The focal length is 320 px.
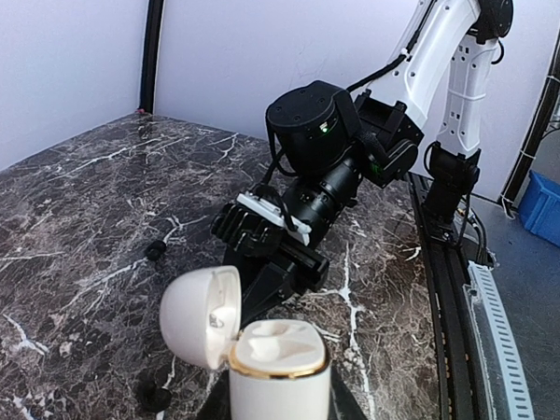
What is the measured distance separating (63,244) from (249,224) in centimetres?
26.7

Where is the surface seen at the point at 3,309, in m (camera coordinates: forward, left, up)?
(0.219, 0.268, -0.096)

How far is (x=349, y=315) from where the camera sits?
320 millimetres

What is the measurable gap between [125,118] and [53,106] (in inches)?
8.18

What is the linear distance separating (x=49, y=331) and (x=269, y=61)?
0.71 metres

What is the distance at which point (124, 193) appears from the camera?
432 mm

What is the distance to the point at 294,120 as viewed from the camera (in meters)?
0.24

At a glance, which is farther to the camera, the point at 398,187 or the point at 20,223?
the point at 398,187

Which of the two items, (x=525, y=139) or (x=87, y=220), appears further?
(x=525, y=139)

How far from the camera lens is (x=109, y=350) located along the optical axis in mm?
227

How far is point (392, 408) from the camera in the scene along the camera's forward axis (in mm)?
230

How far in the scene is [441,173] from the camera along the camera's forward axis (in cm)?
49.3

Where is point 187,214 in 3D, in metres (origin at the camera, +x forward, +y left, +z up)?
(0.422, 0.126, -0.006)

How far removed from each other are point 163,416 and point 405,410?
20.1cm

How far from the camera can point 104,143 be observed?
0.57 m

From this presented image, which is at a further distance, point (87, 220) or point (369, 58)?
point (369, 58)

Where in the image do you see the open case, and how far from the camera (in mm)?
(278,373), 55 mm

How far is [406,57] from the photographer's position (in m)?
0.30
